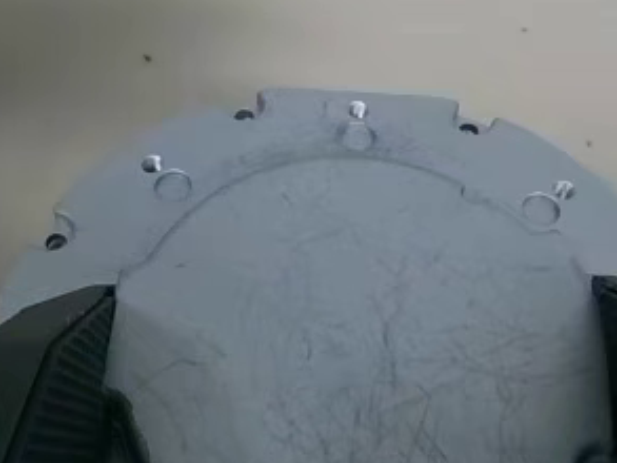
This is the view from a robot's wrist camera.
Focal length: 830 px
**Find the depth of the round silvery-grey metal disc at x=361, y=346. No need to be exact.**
The estimated depth of the round silvery-grey metal disc at x=361, y=346 from the camera is 9 centimetres.

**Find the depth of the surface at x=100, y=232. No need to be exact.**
The estimated depth of the surface at x=100, y=232 from the camera is 11 centimetres.

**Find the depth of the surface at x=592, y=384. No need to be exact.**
The estimated depth of the surface at x=592, y=384 from the camera is 9 centimetres.

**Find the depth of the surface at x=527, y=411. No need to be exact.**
The estimated depth of the surface at x=527, y=411 from the camera is 9 centimetres.

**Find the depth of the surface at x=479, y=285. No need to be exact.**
The estimated depth of the surface at x=479, y=285 from the camera is 10 centimetres.

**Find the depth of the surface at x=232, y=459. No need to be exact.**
The estimated depth of the surface at x=232, y=459 from the camera is 9 centimetres.

